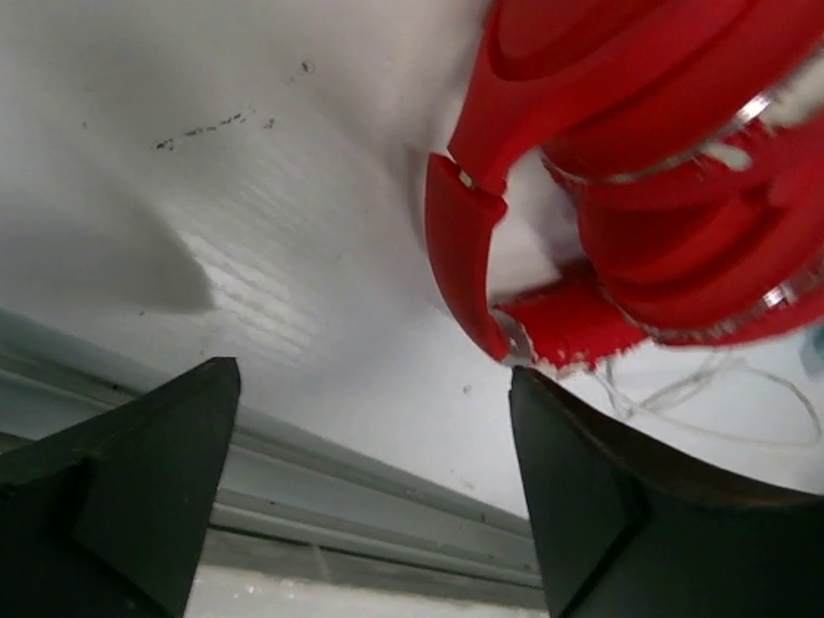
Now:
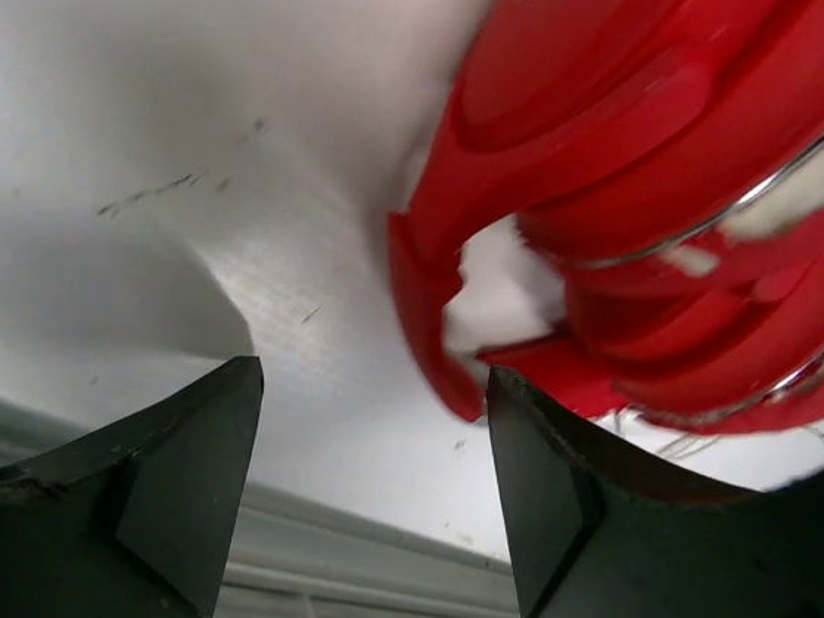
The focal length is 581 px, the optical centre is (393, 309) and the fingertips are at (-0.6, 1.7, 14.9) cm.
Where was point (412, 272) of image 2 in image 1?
[459, 200]
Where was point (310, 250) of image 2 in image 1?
[342, 191]
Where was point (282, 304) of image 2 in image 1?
[312, 247]
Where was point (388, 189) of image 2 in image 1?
[417, 132]
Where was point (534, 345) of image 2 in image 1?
[544, 293]
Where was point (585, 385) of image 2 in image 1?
[596, 329]
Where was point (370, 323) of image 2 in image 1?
[395, 265]
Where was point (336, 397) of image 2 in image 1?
[356, 340]
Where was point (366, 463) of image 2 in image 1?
[378, 407]
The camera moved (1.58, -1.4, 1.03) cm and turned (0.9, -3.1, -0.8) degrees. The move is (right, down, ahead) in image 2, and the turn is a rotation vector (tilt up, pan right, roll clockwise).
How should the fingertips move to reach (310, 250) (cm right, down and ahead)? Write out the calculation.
Same point in image 1: (342, 191)
Lens distortion: small
Corrected for the turn = (342, 191) rotated by (-0.9, 3.1, 0.8) degrees = (375, 200)
Parallax in x = 375 - 310 = 65 px
Pixels from centre = 375 - 393 = -18 px
Depth = (focal length · move right - pixels from centre · move ahead) / parallax = (581 · 1.58 - (-18) · 1.03) / 65 = (917.98 - (-18.54)) / 65 = 936.52 / 65 = 14.4 cm
Right of the camera = (x - centre x) · depth / focal length = (310 - 393) · 14.4 / 581 = -2.1 cm
Down from the camera = (y - centre y) · depth / focal length = (250 - 309) · 14.4 / 581 = -1.5 cm
From the fingertips = (right, down, depth) - fingertips = (-2.1, -1.5, 14.4) - (-0.6, 1.7, 14.9) = (-1.5, -3.2, -0.5) cm
Is that point where the fingertips would close? no
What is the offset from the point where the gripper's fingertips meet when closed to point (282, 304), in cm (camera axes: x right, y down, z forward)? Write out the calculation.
Same point in image 1: (312, 247)
Lens distortion: small
Corrected for the turn = (312, 247) rotated by (-0.9, 3.1, 0.8) degrees = (345, 256)
Parallax in x = 345 - 282 = 63 px
Pixels from centre = 345 - 393 = -48 px
Depth = (focal length · move right - pixels from centre · move ahead) / parallax = (581 · 1.58 - (-48) · 1.03) / 63 = (917.98 - (-49.44)) / 63 = 967.42 / 63 = 15.4 cm
Right of the camera = (x - centre x) · depth / focal length = (282 - 393) · 15.4 / 581 = -2.9 cm
Down from the camera = (y - centre y) · depth / focal length = (304 - 309) · 15.4 / 581 = -0.1 cm
From the fingertips = (right, down, depth) - fingertips = (-2.9, -0.1, 15.4) - (-0.6, 1.7, 14.9) = (-2.3, -1.8, 0.5) cm
Is that point where the fingertips would close? no
